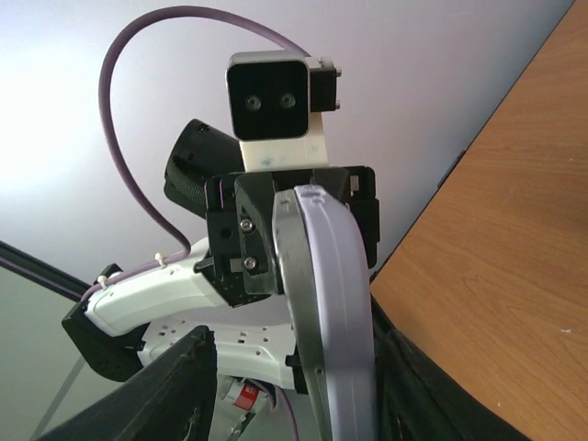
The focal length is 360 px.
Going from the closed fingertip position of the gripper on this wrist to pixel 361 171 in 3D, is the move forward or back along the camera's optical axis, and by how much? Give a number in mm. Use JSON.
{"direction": "forward", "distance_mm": 123}

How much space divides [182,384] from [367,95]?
0.680 metres

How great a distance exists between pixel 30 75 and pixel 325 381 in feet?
2.475

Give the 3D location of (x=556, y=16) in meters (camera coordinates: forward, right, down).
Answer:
(0.668, 0.493, -0.380)

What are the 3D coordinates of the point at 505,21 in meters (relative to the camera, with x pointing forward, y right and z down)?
(0.663, 0.396, -0.368)

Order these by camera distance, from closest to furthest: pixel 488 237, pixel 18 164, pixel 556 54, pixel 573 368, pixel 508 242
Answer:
pixel 573 368 < pixel 508 242 < pixel 488 237 < pixel 556 54 < pixel 18 164

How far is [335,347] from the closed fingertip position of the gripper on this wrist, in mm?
16

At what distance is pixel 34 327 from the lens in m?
0.801

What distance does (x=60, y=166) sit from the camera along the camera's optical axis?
653 mm

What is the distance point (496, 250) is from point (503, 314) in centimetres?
9.3

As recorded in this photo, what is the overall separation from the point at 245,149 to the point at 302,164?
0.111ft

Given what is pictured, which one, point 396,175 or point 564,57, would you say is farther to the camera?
point 396,175

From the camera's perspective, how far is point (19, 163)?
2.114ft

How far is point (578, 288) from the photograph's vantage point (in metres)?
0.335

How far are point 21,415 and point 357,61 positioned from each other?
1.100 meters

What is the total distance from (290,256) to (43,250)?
2.559 ft

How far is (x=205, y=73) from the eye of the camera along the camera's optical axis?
2.091 ft

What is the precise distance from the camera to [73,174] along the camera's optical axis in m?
0.659

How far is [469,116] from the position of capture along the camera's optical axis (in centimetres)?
70.0

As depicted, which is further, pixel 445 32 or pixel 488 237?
pixel 445 32

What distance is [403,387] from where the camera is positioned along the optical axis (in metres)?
0.074

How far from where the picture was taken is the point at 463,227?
0.531 meters

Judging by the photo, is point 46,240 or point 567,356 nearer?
point 567,356

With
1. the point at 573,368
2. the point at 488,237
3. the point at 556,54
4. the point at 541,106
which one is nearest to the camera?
the point at 573,368

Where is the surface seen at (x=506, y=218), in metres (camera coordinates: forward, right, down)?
(0.464, 0.277, -0.001)

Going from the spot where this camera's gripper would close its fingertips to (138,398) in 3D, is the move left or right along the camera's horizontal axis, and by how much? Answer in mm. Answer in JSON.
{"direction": "left", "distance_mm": 27}

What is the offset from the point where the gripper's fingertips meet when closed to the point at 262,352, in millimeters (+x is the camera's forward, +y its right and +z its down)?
(322, -38, 123)
